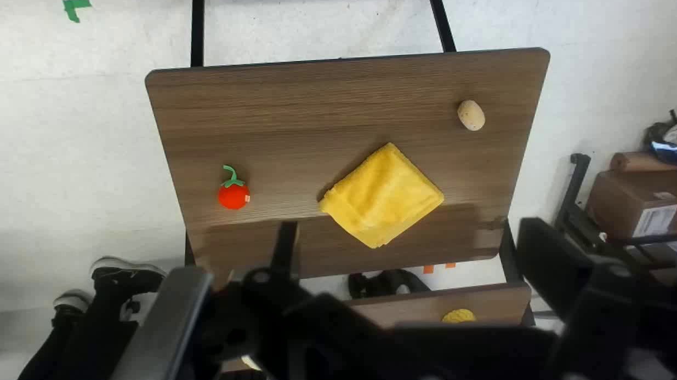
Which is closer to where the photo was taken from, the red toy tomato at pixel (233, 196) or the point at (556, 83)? The red toy tomato at pixel (233, 196)
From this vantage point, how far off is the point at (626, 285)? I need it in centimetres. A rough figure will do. 10 cm
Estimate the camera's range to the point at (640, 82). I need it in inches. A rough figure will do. 56 in
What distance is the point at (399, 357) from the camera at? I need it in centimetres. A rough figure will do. 8 cm
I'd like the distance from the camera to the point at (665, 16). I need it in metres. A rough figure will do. 1.31 m
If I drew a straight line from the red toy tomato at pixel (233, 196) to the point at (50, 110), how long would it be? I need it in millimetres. 985 mm
